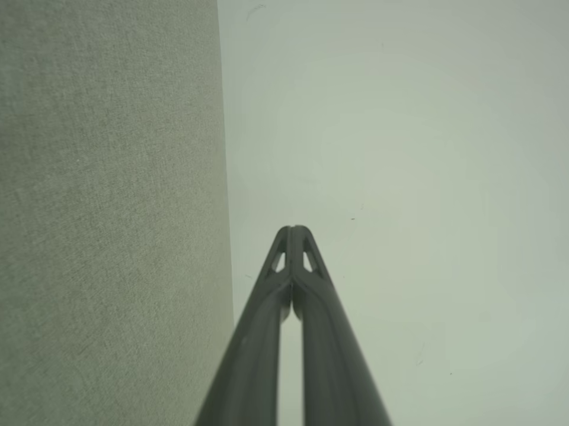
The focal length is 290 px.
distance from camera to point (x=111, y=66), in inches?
Estimated at 5.6 inches.
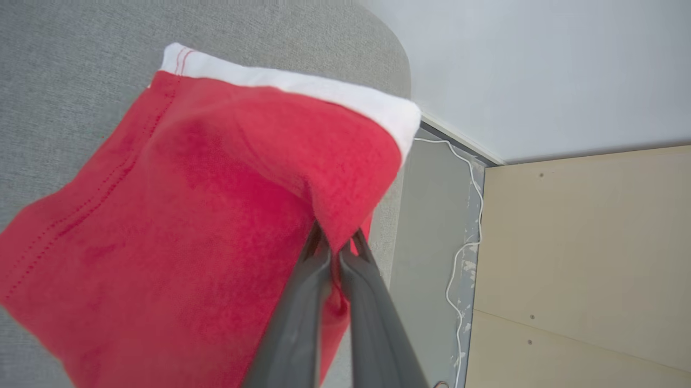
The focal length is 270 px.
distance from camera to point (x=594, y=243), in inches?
Estimated at 28.5 inches.
